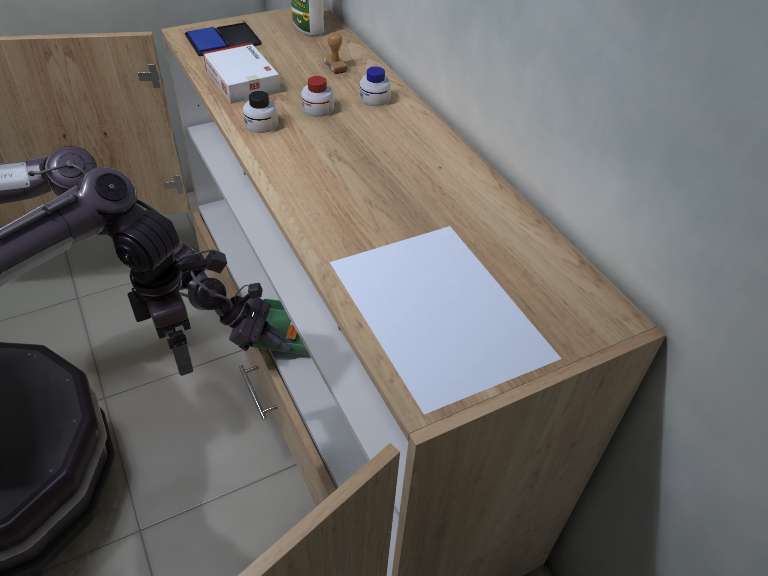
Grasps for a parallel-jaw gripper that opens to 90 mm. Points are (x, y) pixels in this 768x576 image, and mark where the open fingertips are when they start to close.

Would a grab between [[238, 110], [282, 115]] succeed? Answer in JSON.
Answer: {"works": true}

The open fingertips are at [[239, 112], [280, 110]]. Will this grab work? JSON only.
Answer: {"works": true}

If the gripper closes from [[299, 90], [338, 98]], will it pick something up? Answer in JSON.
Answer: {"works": true}

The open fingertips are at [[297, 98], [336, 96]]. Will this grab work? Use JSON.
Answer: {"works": true}

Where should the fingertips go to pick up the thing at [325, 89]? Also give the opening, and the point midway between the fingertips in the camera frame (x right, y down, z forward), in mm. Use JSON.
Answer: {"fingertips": [[294, 97], [339, 96]], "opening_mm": 86, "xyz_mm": [-128, -367, 1271]}

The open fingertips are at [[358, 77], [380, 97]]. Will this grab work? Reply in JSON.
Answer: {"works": true}

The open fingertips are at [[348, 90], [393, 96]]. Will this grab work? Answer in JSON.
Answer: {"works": false, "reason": "slips"}

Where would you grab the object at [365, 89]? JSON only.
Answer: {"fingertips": [[356, 85], [394, 88]]}

